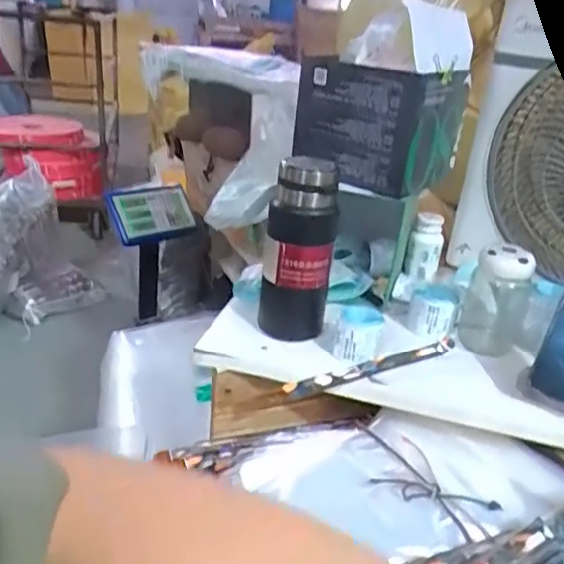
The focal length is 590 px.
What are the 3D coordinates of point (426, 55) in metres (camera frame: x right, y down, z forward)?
(0.172, -0.270, 0.707)

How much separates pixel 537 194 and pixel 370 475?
454 millimetres

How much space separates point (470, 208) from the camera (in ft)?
2.838

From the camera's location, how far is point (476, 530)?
565 mm

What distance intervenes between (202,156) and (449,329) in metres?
1.054

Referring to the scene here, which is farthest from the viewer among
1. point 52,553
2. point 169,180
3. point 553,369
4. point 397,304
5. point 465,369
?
point 169,180

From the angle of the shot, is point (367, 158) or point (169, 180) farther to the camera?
point (169, 180)

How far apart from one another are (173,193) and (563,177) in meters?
1.049

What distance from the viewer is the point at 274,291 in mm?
707

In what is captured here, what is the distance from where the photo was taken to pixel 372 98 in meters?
0.699

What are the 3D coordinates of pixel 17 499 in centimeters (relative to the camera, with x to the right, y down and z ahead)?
(-8.9, 7.3, 19.9)

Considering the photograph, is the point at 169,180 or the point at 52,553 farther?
the point at 169,180

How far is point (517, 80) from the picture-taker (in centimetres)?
77.0

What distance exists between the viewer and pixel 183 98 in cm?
201.8

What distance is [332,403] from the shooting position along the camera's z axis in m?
0.768

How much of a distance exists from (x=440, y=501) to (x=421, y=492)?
0.77 inches

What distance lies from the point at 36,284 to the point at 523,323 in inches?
60.74

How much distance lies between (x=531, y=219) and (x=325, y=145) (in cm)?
30.7

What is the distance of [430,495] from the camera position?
0.583 m

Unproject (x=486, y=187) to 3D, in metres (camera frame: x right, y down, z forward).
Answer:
(0.289, -0.134, 0.841)

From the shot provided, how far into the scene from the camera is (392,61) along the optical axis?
75.0 centimetres

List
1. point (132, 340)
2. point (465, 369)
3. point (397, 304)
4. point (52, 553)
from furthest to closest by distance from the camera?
1. point (132, 340)
2. point (397, 304)
3. point (465, 369)
4. point (52, 553)
